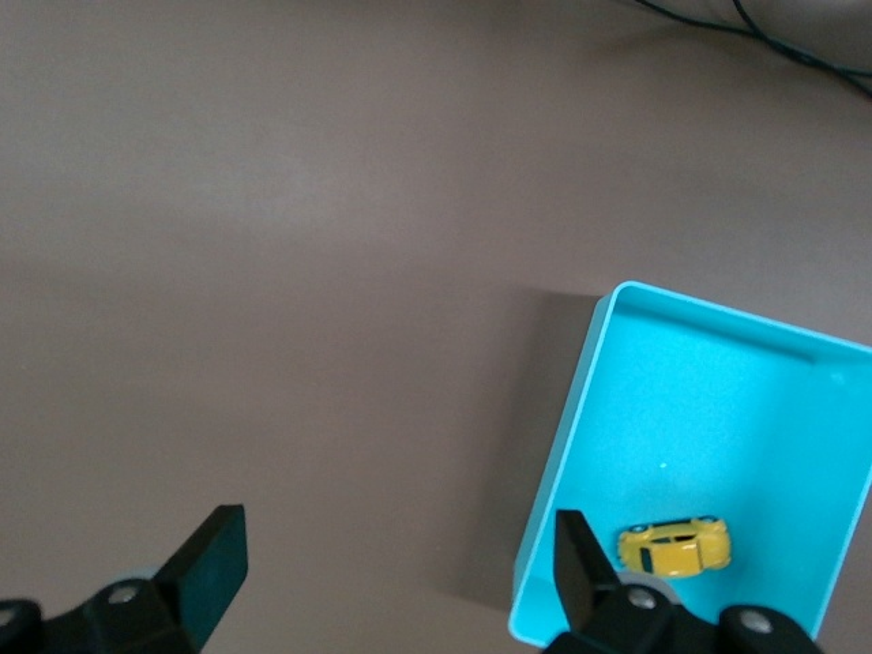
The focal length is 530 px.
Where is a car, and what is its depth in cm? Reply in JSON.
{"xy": [679, 548], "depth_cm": 50.0}
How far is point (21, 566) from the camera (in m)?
0.597
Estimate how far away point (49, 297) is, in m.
0.580
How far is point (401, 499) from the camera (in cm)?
55.6
